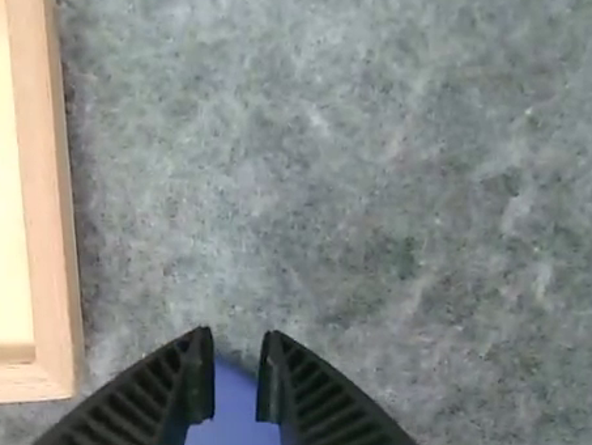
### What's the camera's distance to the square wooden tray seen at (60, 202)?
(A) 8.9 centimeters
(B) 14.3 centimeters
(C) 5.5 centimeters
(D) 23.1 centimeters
B

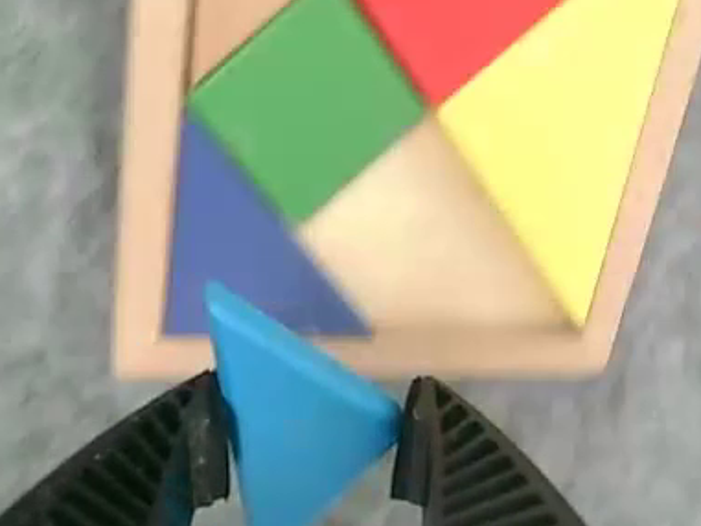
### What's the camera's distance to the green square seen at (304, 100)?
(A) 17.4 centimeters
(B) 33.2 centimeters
A

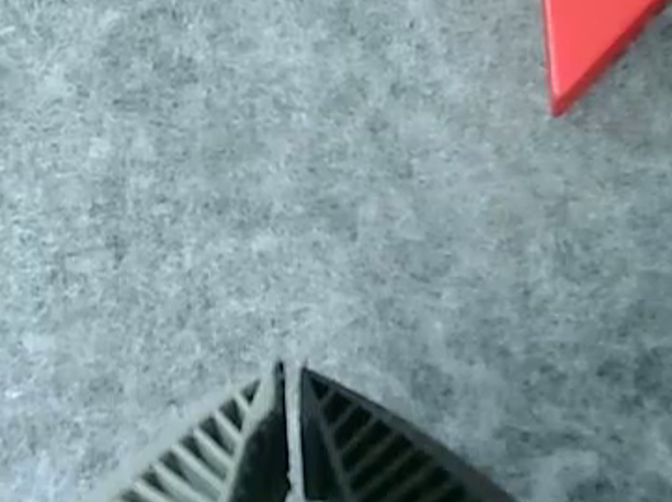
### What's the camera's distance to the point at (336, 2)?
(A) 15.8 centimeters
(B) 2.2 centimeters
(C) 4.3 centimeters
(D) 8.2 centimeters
A

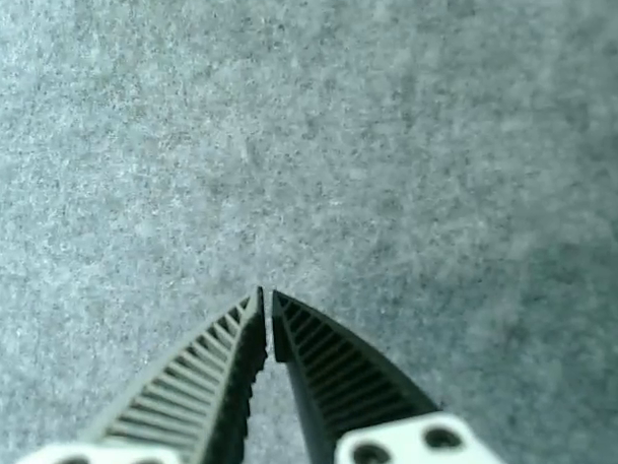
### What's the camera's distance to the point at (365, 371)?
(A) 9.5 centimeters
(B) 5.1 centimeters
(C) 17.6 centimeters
A

